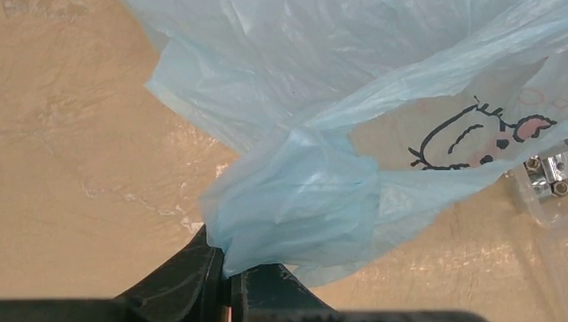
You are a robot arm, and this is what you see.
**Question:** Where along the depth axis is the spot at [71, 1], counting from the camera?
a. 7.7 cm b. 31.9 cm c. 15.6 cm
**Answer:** b

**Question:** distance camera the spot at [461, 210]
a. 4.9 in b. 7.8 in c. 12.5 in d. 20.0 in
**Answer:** c

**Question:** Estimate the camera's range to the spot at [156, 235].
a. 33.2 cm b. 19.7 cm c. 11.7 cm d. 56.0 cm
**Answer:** a

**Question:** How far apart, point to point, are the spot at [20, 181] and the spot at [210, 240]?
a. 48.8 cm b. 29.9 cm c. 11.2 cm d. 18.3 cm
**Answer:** b

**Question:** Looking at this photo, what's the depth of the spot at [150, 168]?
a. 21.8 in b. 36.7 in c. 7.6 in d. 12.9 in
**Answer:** d

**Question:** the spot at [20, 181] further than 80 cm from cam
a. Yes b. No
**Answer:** b

